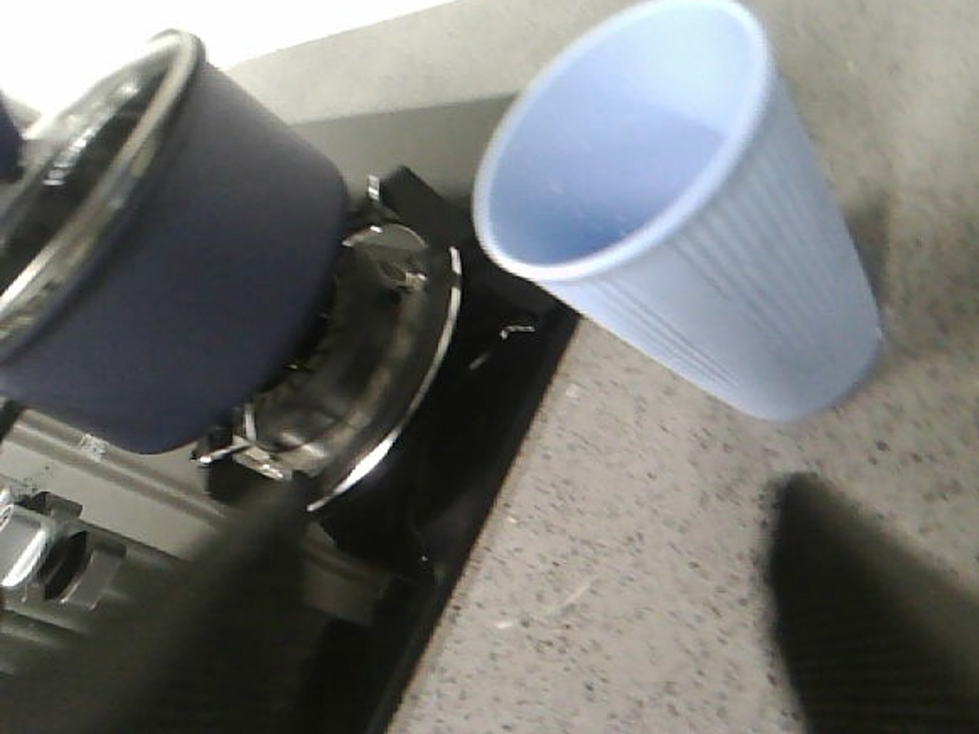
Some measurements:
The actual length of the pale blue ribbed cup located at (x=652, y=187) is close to 0.115 metres.
